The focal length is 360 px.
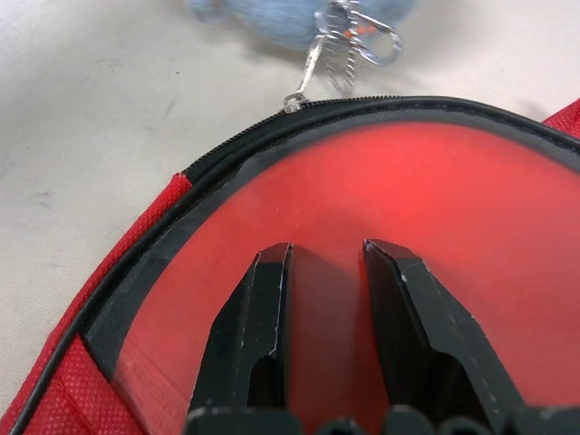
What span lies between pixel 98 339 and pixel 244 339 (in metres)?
0.045

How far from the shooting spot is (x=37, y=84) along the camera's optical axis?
14.8 cm

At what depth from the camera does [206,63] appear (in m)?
0.146

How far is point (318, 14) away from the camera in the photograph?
124 mm

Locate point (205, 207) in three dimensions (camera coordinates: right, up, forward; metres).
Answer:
(-0.023, 0.003, 0.105)

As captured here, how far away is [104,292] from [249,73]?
0.096 meters

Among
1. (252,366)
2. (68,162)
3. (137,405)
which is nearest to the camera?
(252,366)

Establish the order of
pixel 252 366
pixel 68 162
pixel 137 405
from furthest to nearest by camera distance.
pixel 68 162
pixel 137 405
pixel 252 366

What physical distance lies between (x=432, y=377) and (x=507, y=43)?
0.150m

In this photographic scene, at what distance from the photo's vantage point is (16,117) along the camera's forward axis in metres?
0.140

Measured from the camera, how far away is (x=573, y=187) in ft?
0.368

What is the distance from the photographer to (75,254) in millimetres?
113

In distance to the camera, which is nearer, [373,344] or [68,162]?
[373,344]

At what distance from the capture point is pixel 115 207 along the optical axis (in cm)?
12.1

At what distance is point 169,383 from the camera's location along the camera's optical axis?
0.085 metres

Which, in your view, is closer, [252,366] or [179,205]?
[252,366]

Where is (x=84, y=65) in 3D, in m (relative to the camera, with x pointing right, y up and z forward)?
(-0.086, 0.065, 0.152)

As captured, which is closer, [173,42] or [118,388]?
[118,388]

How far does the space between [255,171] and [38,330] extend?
79 mm

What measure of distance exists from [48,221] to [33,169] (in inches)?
0.94

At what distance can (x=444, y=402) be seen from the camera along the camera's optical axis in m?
0.063

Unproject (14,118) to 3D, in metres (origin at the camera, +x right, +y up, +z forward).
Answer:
(-0.107, 0.039, 0.140)
